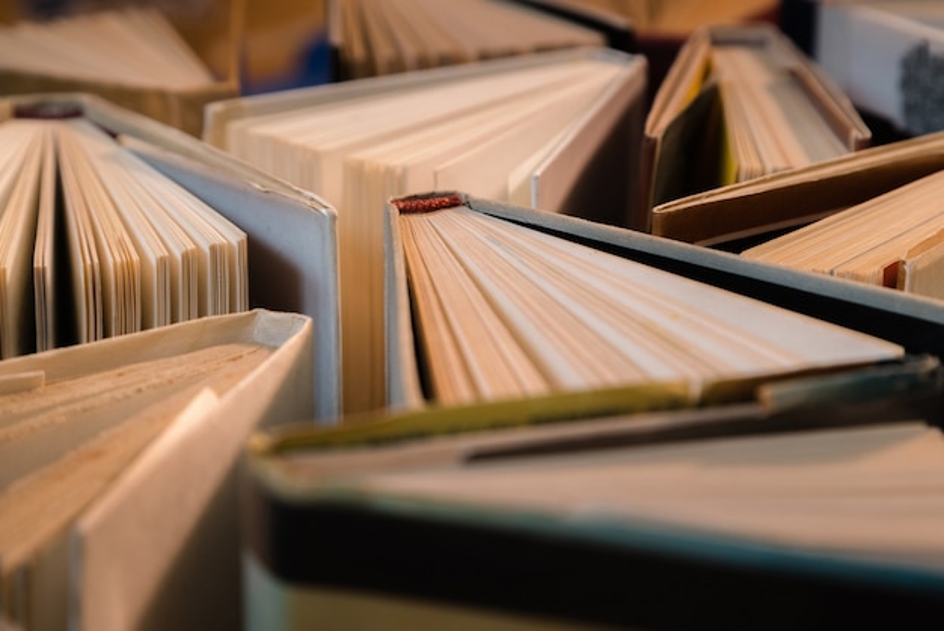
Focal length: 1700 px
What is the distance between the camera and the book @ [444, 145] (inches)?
20.8 in
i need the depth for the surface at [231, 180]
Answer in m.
0.473 m
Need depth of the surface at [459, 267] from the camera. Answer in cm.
42.1 cm
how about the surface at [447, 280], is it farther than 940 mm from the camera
No
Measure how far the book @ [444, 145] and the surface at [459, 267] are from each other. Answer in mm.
116 mm
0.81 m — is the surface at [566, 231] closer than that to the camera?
Yes
